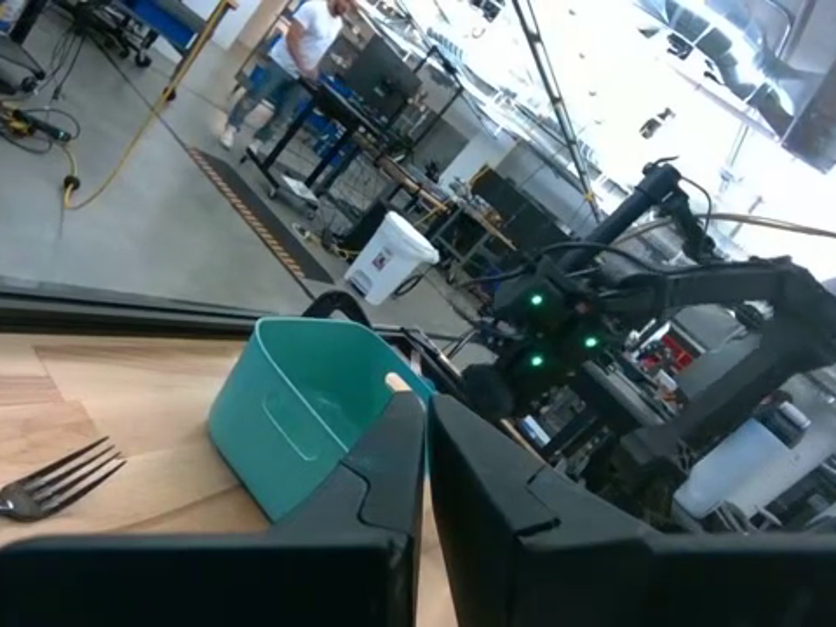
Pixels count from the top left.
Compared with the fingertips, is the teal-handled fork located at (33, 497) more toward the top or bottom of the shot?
Bottom

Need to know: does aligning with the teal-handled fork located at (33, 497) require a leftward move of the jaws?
Yes

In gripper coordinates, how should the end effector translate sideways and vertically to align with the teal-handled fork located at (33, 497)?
Left 6.4 inches / down 4.2 inches

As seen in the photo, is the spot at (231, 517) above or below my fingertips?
Below

